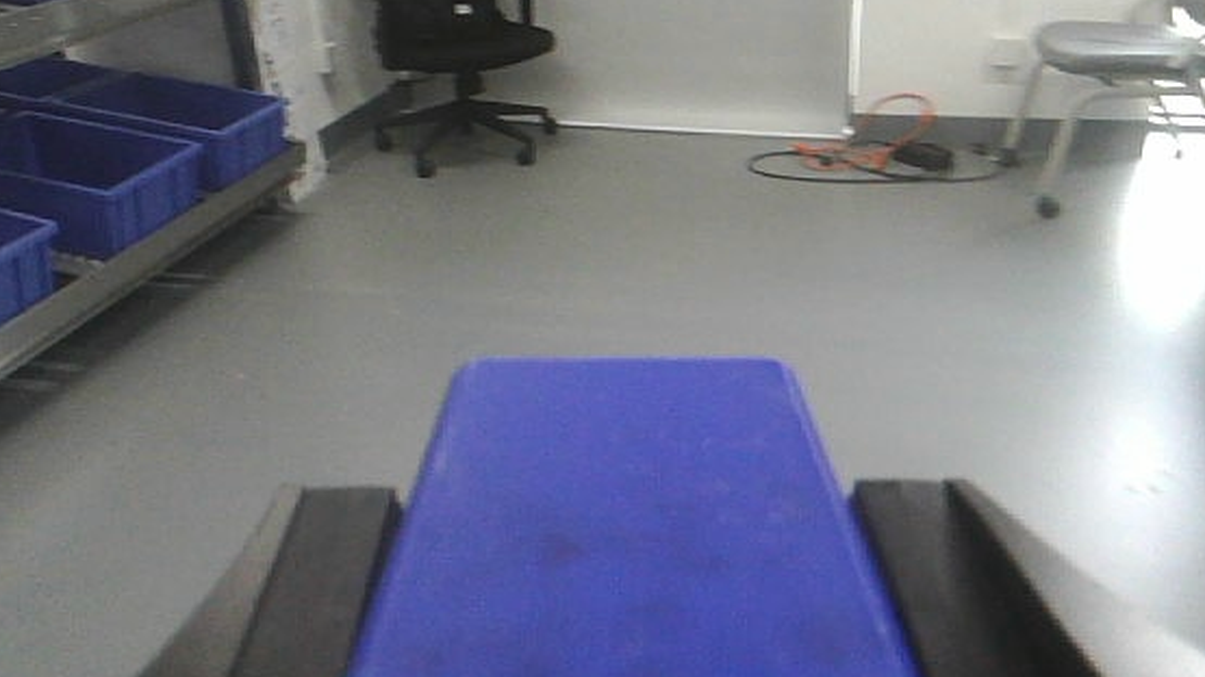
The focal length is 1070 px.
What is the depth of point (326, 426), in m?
2.015
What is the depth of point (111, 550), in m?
1.704
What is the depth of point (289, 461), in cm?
191.1
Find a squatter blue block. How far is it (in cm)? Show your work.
Position in the image: (632, 619)
Endpoints: (378, 589), (882, 589)
Span in pixels = 882 - 378 = 504 px
True span: about 4.2 cm
Depth = focal length * true span / span in pixels = 1070 * 4.2 / 504 = 8.9 cm
